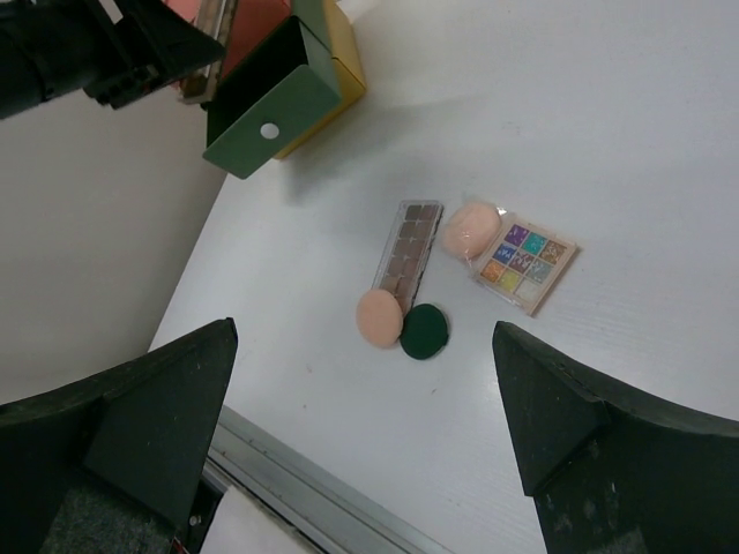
Operator: Left/right offset of the dark-green disc with respect to the end effector? No need to be exact.
Robot: 46 millimetres to the right
Operator: Left/right offset of the square palette located at (522, 264) with respect to the end effector? No need to be exact.
Robot: 127 millimetres to the right
Operator: How far is it, along the gripper's heading, from the fingertips to the square palette located at (522, 264)? No need to be exact.
Robot: 177 millimetres
